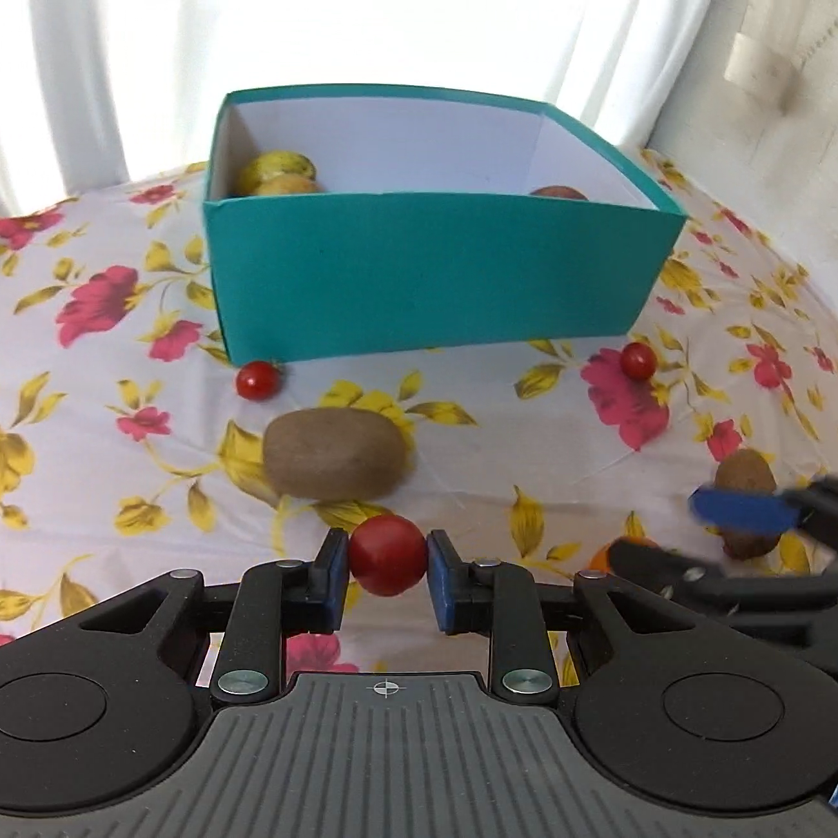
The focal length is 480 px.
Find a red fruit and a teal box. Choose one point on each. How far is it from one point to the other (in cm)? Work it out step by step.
Red fruit: pixel (388, 545), depth ≈ 12.4 cm
Teal box: pixel (427, 242), depth ≈ 22.8 cm
Offset in the image plane ≈ 12.4 cm
Depth offset = 22.8 - 12.4 = 10.4 cm
Distance = sqrt(offset in the image plane^2 + depth offset^2) = sqrt(12.4^2 + 10.4^2) = 16.2 cm
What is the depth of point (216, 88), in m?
0.37
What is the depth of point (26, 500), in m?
0.21
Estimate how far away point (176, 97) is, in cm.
35.2
